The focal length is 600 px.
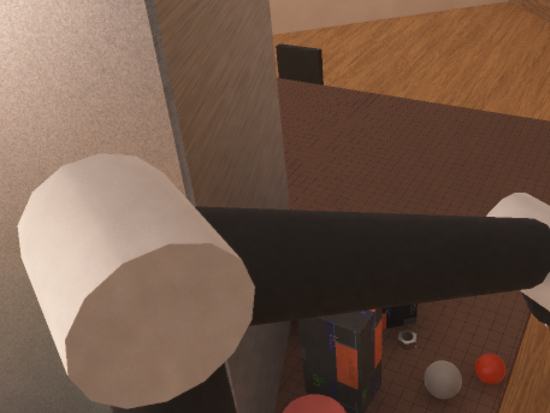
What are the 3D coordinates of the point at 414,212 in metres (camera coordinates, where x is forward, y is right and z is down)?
(1.146, 0.268, 0.012)

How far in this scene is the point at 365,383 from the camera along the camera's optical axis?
0.766 m

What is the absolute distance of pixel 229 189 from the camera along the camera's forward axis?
56.5 cm

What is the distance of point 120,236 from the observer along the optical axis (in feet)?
0.699

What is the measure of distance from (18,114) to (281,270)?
0.878 ft

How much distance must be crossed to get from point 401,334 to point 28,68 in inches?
25.64

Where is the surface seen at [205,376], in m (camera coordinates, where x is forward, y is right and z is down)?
(0.246, -0.028, 0.068)

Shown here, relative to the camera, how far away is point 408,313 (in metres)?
0.901

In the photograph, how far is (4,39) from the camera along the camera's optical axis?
404mm

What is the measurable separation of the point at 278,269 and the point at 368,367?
1.765ft

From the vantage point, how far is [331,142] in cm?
139.8

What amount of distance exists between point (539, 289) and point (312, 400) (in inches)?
12.15

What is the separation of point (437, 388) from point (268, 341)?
0.746 ft

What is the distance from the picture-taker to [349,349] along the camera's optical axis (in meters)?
0.729

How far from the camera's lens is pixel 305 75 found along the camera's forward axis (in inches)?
101.80

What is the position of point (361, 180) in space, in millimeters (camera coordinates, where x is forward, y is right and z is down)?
(1256, 182, -55)

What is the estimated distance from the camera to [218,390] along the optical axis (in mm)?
282
